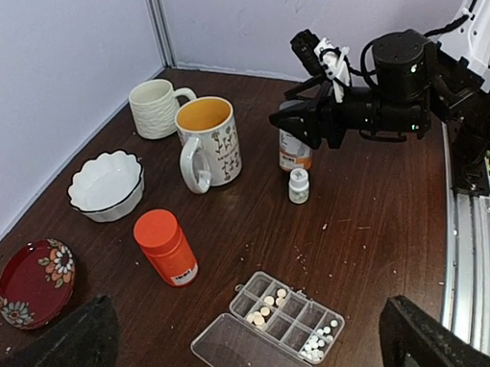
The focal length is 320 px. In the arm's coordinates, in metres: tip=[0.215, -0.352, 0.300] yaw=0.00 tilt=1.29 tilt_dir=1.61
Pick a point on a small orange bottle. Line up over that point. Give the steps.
Small orange bottle: at (158, 232)
Going straight down, the gripper lands: below the image
Offset right in the image ≈ -0.123 m
Offset up in the image ≈ 0.160 m
Image right, in the arm's axes = (cos(yaw), sin(yaw)) = (cos(0.00), sin(0.00)) = (1.000, 0.000)
Image up, in the arm's axes = (-sin(yaw), cos(yaw)) = (0.000, 1.000)
Move = offset right × image right + offset up × image up = -0.123 × (1.000, 0.000) + 0.160 × (0.000, 1.000) = (-0.123, 0.160) m
Goal = tip + move = (0.215, -0.352) + (-0.123, 0.160) = (0.092, -0.192) m
Length of the move = √((-0.123)² + 0.160²) = 0.202 m
Lined up already (within 0.02 m)? 0.202 ≥ 0.02, so no
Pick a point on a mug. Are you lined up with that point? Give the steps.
Mug: at (211, 163)
Going straight down, the gripper lands: below the image
Offset right in the image ≈ -0.086 m
Offset up in the image ≈ 0.314 m
Image right, in the arm's axes = (cos(yaw), sin(yaw)) = (cos(0.00), sin(0.00)) = (1.000, 0.000)
Image up, in the arm's axes = (-sin(yaw), cos(yaw)) = (0.000, 1.000)
Move = offset right × image right + offset up × image up = -0.086 × (1.000, 0.000) + 0.314 × (0.000, 1.000) = (-0.086, 0.314) m
Goal = tip + move = (0.215, -0.352) + (-0.086, 0.314) = (0.129, -0.038) m
Length of the move = √((-0.086)² + 0.314²) = 0.326 m
Lined up (within 0.02 m)? 0.326 ≥ 0.02, so no
